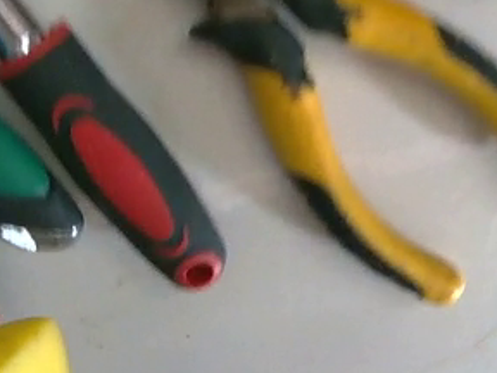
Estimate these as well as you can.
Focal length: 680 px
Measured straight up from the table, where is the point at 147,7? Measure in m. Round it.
0.00 m
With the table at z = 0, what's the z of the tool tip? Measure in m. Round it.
0.07 m
